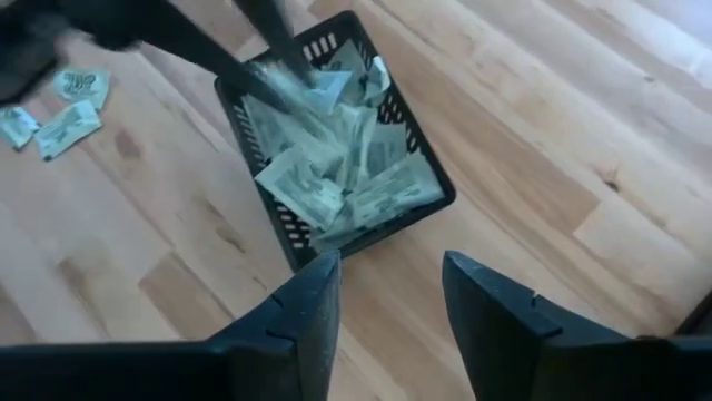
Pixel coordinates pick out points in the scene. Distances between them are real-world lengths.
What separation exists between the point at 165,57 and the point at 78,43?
0.09 metres

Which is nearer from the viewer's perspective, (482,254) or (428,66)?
(482,254)

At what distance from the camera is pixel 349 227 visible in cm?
25.2

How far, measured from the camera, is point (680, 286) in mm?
247

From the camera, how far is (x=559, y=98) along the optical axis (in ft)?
0.92

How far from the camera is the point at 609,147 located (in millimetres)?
270

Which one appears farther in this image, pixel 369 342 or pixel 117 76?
pixel 117 76

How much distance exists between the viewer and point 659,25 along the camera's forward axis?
0.923 feet

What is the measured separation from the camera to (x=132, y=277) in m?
0.29

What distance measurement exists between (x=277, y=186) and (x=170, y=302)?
14.3cm

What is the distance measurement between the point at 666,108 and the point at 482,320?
0.29 m

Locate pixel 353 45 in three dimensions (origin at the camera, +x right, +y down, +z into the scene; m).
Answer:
(-0.007, -0.114, 0.265)

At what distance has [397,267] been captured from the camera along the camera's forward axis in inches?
10.72

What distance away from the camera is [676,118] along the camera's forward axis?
0.27 metres

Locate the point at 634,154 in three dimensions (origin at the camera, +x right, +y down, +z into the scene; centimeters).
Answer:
(20.2, -3.5, 26.6)

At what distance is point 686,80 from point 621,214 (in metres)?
0.12

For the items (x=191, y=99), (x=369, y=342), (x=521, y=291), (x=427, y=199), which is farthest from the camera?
(x=191, y=99)

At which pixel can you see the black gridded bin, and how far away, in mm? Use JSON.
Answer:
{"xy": [292, 232], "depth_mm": 242}
